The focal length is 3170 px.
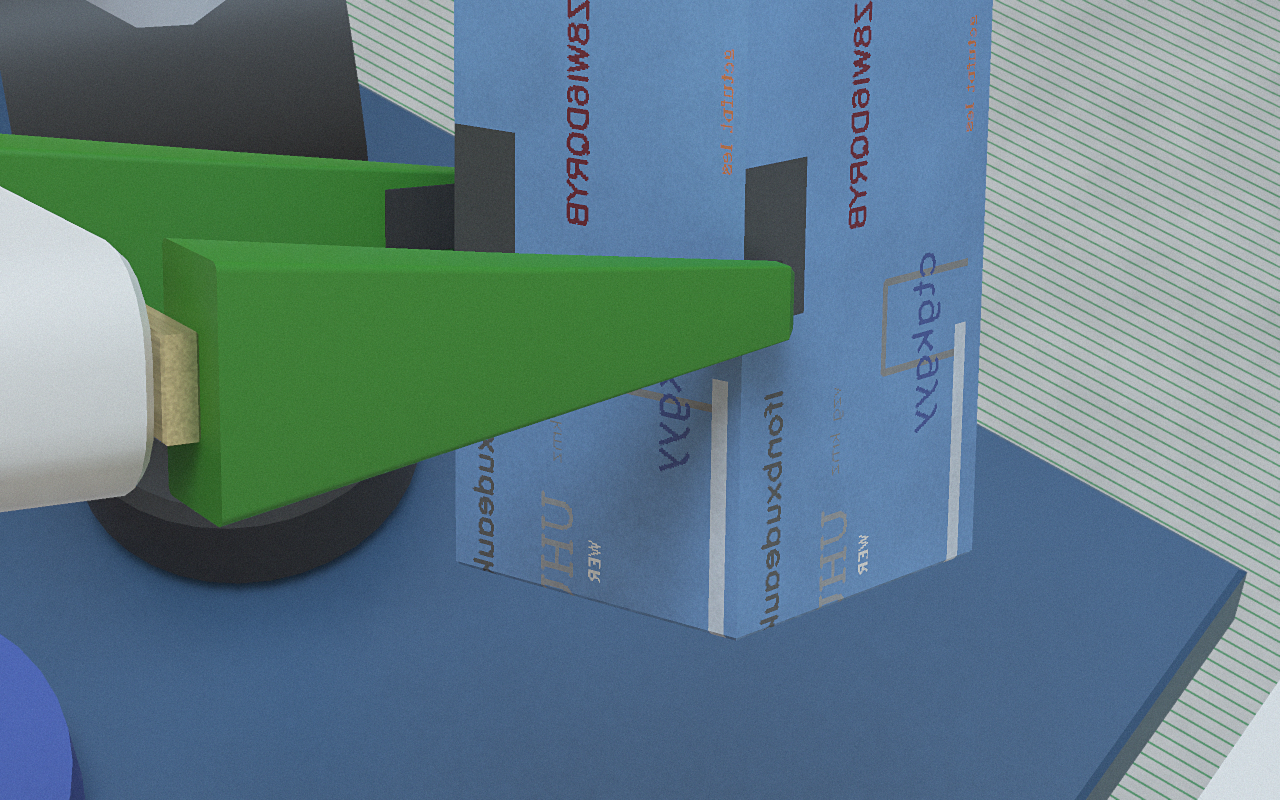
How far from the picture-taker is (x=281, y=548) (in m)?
0.860

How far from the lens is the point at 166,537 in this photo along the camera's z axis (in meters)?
0.857

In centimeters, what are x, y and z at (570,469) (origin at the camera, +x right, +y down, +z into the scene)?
(-1.2, 1.2, 56.0)

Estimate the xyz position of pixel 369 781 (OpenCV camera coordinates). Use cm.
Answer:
(-7.2, 10.1, 83.8)

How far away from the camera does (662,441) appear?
0.545 metres

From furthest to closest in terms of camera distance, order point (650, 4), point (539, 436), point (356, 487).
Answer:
point (356, 487), point (539, 436), point (650, 4)

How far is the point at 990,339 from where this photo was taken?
208.7 centimetres

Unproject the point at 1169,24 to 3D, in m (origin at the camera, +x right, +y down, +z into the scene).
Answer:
(0.376, -0.267, 2.252)

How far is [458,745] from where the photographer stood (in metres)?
0.844

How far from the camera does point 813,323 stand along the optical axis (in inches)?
21.39

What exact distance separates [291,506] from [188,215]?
0.943 ft

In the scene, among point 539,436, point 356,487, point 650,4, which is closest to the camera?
point 650,4

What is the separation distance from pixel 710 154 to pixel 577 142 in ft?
0.097

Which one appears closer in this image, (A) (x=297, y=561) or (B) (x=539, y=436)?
(B) (x=539, y=436)

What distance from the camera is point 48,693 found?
82.6 centimetres

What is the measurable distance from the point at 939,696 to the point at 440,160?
23.6 centimetres

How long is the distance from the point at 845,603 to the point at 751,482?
1.107 feet

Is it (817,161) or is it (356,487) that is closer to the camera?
(817,161)

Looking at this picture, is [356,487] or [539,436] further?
[356,487]

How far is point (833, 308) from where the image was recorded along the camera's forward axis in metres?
0.547

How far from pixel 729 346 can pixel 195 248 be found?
0.097 meters

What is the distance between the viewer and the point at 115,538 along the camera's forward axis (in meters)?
0.878

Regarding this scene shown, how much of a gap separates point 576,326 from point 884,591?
0.389m
